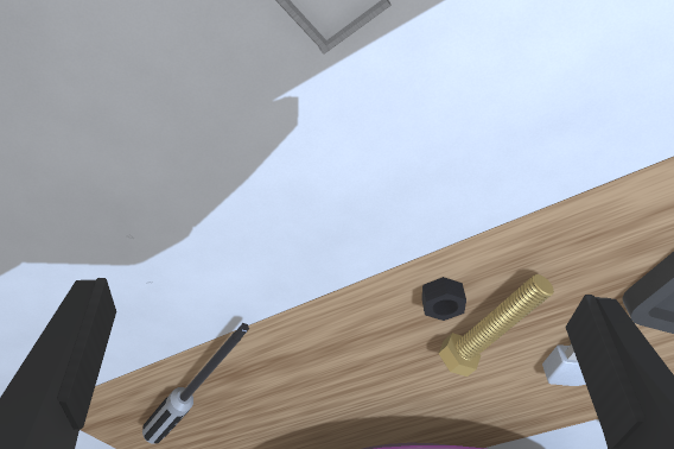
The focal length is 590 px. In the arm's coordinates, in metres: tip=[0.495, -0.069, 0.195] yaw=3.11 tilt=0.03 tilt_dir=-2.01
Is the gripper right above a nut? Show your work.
Nut: at (440, 292)
Going straight down, the gripper lands at: (325, 18)
Gap right in the picture ≈ 0.062 m
Gap up in the picture ≈ -0.136 m
Picture right, in the arm's axes = (cos(yaw), sin(yaw)) = (cos(3.11), sin(3.11)) = (-1.000, 0.032)
Picture up, in the arm's axes = (-sin(yaw), cos(yaw)) = (-0.032, -1.000)
Move = gap right · picture right + gap up · picture up = 0.062 · (-1.000, 0.032) + (-0.136) · (-0.032, -1.000) = (-0.058, 0.138) m
Target = tip + move = (0.495, -0.069) + (-0.058, 0.138) = (0.437, 0.069) m
Length of the move = √((-0.058)² + 0.138²) = 0.150 m
Lined up (within 0.02 m)? 0.150 ≥ 0.02, so no
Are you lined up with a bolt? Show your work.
Bolt: at (494, 326)
Going straight down, the gripper lands at: (325, 18)
Gap right in the picture ≈ 0.092 m
Gap up in the picture ≈ -0.156 m
Picture right, in the arm's axes = (cos(yaw), sin(yaw)) = (cos(3.11), sin(3.11)) = (-1.000, 0.032)
Picture up, in the arm's axes = (-sin(yaw), cos(yaw)) = (-0.032, -1.000)
Move = gap right · picture right + gap up · picture up = 0.092 · (-1.000, 0.032) + (-0.156) · (-0.032, -1.000) = (-0.087, 0.159) m
Target = tip + move = (0.495, -0.069) + (-0.087, 0.159) = (0.408, 0.090) m
Length of the move = √((-0.087)² + 0.159²) = 0.181 m
Lined up (within 0.02 m)? 0.181 ≥ 0.02, so no
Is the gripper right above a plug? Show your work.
Plug: at (563, 367)
Going straight down, the gripper lands at: (325, 18)
Gap right in the picture ≈ 0.139 m
Gap up in the picture ≈ -0.195 m
Picture right, in the arm's axes = (cos(yaw), sin(yaw)) = (cos(3.11), sin(3.11)) = (-1.000, 0.032)
Picture up, in the arm's axes = (-sin(yaw), cos(yaw)) = (-0.032, -1.000)
Move = gap right · picture right + gap up · picture up = 0.139 · (-1.000, 0.032) + (-0.195) · (-0.032, -1.000) = (-0.133, 0.199) m
Target = tip + move = (0.495, -0.069) + (-0.133, 0.199) = (0.362, 0.130) m
Length of the move = √((-0.133)² + 0.199²) = 0.239 m
Lined up (within 0.02 m)? 0.239 ≥ 0.02, so no
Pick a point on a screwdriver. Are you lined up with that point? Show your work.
Screwdriver: at (183, 396)
Going straight down, the gripper lands at: (325, 18)
Gap right in the picture ≈ -0.070 m
Gap up in the picture ≈ -0.237 m
Picture right, in the arm's axes = (cos(yaw), sin(yaw)) = (cos(3.11), sin(3.11)) = (-1.000, 0.032)
Picture up, in the arm's axes = (-sin(yaw), cos(yaw)) = (-0.032, -1.000)
Move = gap right · picture right + gap up · picture up = -0.070 · (-1.000, 0.032) + (-0.237) · (-0.032, -1.000) = (0.078, 0.235) m
Target = tip + move = (0.495, -0.069) + (0.078, 0.235) = (0.573, 0.166) m
Length of the move = √(0.078² + 0.235²) = 0.248 m
Lined up (within 0.02 m)? 0.248 ≥ 0.02, so no
